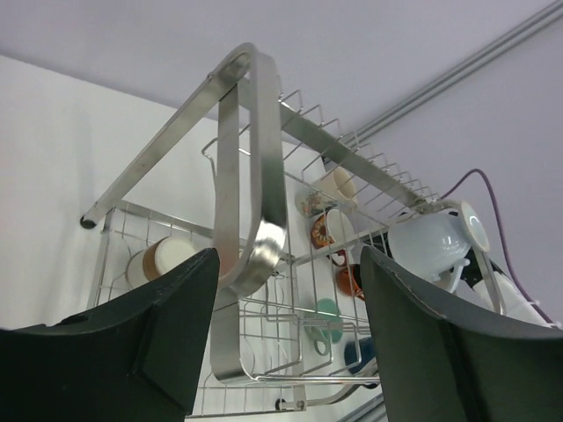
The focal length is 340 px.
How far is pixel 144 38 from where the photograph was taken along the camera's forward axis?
576mm

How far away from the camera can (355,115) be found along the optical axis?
98.2 cm

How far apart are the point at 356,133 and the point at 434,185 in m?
0.294

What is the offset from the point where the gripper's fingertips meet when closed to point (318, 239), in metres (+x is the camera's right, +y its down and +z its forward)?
(0.081, 0.051, 0.714)

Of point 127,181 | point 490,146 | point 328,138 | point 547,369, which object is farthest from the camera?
point 490,146

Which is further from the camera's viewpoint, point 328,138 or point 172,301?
point 328,138

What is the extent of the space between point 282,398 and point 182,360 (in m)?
0.598

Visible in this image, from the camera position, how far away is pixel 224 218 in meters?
0.244

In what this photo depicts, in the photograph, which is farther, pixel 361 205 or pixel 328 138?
pixel 361 205

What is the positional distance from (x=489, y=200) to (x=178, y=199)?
71.2 centimetres

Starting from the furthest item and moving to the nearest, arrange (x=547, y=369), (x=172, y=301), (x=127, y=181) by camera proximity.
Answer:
(x=127, y=181) → (x=172, y=301) → (x=547, y=369)

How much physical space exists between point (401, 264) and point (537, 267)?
513 mm

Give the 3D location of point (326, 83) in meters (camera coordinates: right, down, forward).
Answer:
(0.097, -0.305, 0.814)

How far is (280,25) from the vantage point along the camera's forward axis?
0.622 metres

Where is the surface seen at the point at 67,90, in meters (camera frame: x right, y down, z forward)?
(-0.376, -0.207, 0.584)

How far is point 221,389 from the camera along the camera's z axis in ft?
1.836

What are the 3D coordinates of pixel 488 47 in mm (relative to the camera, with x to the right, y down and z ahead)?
(491, -399, 824)

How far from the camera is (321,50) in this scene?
27.89 inches

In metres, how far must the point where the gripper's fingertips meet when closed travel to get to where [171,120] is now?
0.247

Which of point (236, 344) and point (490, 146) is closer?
point (236, 344)

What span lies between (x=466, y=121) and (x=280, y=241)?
2.815 ft

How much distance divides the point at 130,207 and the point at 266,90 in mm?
360

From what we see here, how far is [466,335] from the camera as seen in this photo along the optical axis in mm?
60

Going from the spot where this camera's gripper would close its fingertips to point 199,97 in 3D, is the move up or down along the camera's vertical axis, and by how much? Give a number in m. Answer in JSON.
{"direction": "up", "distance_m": 0.123}

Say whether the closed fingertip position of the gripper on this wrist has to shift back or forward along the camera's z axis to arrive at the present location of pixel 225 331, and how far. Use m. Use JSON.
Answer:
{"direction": "forward", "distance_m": 0.051}

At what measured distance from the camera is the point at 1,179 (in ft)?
1.522

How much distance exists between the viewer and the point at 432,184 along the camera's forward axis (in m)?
0.917
